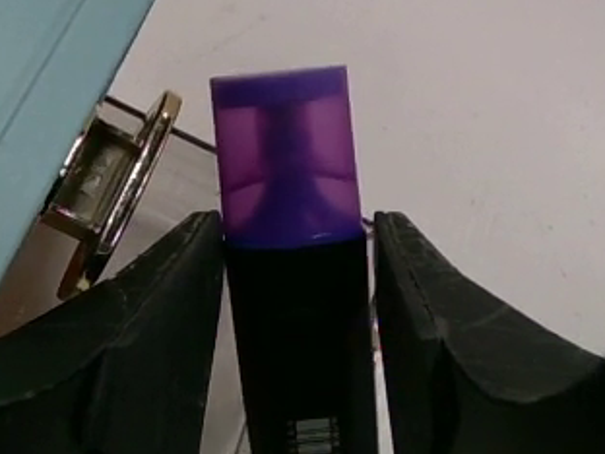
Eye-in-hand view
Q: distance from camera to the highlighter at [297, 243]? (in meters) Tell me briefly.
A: The camera sees the highlighter at [297, 243] at a depth of 0.136 m.
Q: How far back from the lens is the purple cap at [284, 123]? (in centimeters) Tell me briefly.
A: The purple cap at [284, 123] appears at a camera distance of 13.7 cm.
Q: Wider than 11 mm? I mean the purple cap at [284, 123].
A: yep
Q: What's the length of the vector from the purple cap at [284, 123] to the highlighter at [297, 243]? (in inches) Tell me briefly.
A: The distance of the purple cap at [284, 123] from the highlighter at [297, 243] is about 0.9 in.
